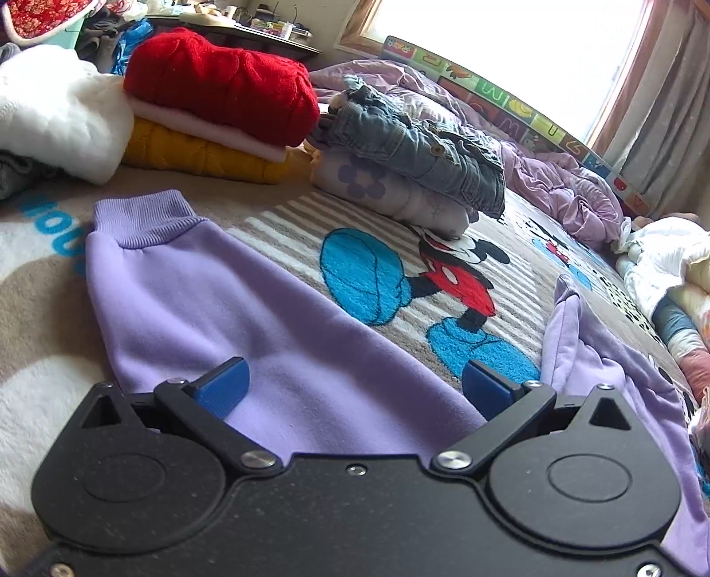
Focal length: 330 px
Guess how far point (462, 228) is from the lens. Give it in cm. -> 40.6
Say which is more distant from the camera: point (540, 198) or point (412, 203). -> point (540, 198)
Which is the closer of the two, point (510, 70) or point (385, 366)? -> point (385, 366)
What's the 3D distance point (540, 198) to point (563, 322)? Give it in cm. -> 116.5
